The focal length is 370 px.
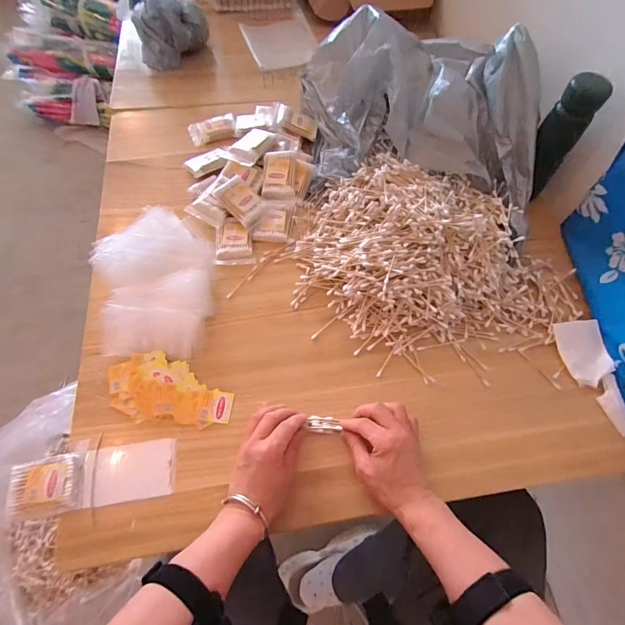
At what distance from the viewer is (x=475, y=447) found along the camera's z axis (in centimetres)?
44.0

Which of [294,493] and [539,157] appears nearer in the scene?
[294,493]

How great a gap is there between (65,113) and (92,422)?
4.857ft

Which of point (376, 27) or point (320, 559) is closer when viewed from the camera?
point (376, 27)

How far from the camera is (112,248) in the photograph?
0.519 meters

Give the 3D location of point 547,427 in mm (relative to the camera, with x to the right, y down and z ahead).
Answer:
(288, 141, 456)

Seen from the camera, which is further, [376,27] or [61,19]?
[61,19]

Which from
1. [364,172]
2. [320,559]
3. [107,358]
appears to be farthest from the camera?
[320,559]

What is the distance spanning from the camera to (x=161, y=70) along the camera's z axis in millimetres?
794

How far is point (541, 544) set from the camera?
0.486 m

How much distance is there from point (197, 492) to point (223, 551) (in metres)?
0.109

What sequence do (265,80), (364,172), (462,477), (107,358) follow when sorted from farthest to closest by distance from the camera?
(265,80) > (364,172) > (107,358) > (462,477)

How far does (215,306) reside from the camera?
50.8 cm

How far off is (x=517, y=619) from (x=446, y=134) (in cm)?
58.4

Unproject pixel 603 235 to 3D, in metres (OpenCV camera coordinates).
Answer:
(0.410, -0.108, 0.524)

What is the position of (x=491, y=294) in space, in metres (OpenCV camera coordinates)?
(0.249, -0.026, 0.517)

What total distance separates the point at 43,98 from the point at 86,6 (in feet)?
1.219

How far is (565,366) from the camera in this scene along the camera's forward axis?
1.600 ft

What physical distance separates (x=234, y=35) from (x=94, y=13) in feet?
2.608

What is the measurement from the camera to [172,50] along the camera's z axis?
0.767 meters

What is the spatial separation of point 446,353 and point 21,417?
2.601 ft

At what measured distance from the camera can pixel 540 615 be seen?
10.96 inches

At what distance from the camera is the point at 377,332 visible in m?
0.500
